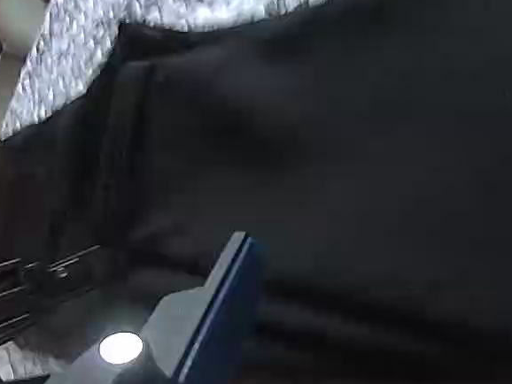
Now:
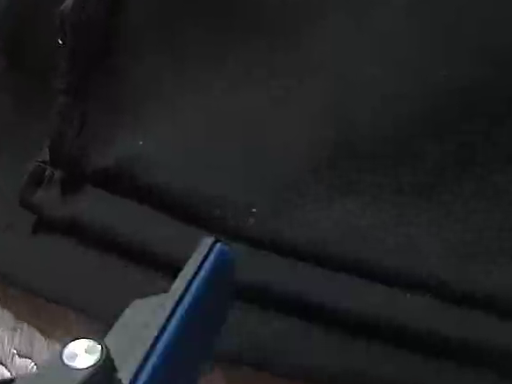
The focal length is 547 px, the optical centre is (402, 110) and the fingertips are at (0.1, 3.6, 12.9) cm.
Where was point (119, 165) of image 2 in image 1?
[154, 237]
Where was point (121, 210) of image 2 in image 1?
[163, 277]
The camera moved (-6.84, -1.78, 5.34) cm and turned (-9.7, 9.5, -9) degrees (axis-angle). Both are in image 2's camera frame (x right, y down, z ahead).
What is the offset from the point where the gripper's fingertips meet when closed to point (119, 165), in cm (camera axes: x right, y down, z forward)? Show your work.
In image 1: (154, 237)
Lens distortion: too large to triangulate
Estimated depth ≈ 19.2 cm
Right of the camera ≈ -11.0 cm
Down from the camera ≈ 2.2 cm
Offset = (right, down, depth) − fingertips = (-11.0, 2.2, 19.2) − (0.1, 3.6, 12.9) = (-11.1, -1.4, 6.3) cm
Between the fingers? no
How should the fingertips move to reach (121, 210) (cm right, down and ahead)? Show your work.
In image 1: (163, 277)
Lens distortion: too large to triangulate
Estimated depth ≈ 18.9 cm
Right of the camera ≈ -10.8 cm
Down from the camera ≈ 3.9 cm
Offset = (right, down, depth) − fingertips = (-10.8, 3.9, 18.9) − (0.1, 3.6, 12.9) = (-10.9, 0.3, 6.0) cm
Between the fingers? no
